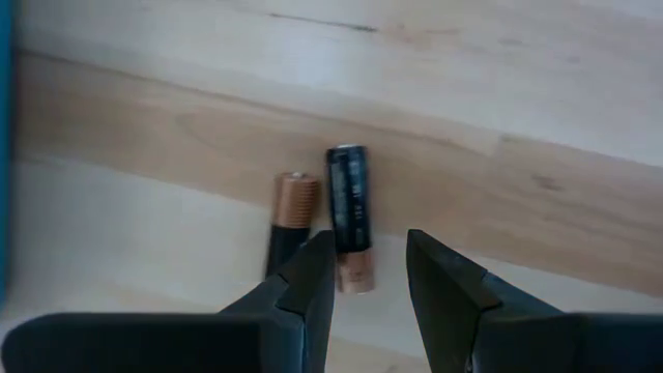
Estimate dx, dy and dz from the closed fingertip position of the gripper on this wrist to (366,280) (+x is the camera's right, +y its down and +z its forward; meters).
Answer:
(0.000, 0.012, 0.006)

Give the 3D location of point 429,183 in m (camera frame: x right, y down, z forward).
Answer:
(0.032, -0.002, 0.115)

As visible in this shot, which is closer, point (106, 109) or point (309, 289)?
point (309, 289)

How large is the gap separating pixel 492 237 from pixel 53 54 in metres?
0.17

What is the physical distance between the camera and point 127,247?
127 millimetres

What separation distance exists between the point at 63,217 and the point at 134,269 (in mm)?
33

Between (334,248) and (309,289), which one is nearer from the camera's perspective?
(309,289)

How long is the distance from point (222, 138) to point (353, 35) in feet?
0.19

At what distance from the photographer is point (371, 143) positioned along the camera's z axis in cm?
11.4

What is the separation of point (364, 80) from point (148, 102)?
7.6 cm

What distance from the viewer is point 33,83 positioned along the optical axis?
120mm

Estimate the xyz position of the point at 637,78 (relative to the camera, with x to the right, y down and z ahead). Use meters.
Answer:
(0.094, -0.035, 0.105)

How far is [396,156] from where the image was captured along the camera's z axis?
0.11 metres

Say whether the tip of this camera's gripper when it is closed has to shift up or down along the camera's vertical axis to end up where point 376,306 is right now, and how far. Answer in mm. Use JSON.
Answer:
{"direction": "down", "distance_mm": 24}

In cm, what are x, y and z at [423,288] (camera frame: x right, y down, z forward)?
(2.4, 2.7, 9.3)

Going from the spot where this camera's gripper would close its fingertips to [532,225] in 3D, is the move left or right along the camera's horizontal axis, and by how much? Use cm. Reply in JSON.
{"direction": "right", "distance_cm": 5.7}

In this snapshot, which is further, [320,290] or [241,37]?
[241,37]

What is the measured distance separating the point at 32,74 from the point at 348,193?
4.77 inches

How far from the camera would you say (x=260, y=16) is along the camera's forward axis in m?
0.11

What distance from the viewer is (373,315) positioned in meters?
0.12

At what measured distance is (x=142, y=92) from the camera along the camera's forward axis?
0.386ft

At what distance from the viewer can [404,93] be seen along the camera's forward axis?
0.11 meters

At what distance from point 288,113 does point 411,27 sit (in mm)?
49

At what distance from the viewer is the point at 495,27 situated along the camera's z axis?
0.347 ft

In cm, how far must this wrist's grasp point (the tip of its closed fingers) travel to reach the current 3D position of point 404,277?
2.2
